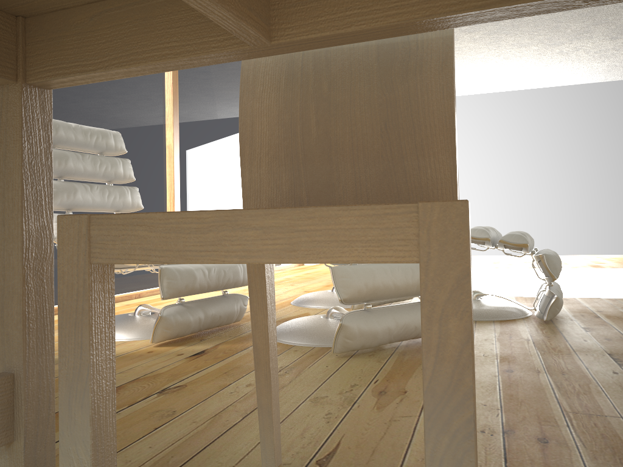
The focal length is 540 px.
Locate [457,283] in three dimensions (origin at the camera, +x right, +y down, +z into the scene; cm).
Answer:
(12, 5, 43)

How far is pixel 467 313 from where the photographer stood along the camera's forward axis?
16.7 inches

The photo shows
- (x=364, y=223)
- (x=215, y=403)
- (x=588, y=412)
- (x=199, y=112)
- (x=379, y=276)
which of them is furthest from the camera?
(x=199, y=112)

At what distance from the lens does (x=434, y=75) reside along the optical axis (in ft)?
2.68

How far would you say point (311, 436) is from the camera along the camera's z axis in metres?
1.10

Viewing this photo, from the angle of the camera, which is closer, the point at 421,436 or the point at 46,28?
the point at 46,28

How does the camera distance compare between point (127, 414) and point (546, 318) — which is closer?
point (127, 414)

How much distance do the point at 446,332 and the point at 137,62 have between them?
50 cm

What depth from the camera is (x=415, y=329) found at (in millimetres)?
1916

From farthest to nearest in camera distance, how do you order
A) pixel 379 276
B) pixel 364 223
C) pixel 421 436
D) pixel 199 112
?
pixel 199 112, pixel 379 276, pixel 421 436, pixel 364 223

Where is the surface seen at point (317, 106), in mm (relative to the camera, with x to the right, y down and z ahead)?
(9, -179, 871)

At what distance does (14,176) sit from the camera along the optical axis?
736 millimetres

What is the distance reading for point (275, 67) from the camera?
90 centimetres

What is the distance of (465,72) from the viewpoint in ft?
23.1

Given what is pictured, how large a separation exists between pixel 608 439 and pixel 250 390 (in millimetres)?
830

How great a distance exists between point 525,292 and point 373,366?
2.15 meters

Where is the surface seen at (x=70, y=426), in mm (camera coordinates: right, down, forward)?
(-240, 209, 539)

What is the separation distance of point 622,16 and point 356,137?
18.4 ft

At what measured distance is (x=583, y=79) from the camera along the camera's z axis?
7.51 meters

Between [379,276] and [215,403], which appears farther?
[379,276]

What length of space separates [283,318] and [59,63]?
2.03m

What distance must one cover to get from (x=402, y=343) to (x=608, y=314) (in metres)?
1.18

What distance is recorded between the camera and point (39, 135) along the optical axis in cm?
76
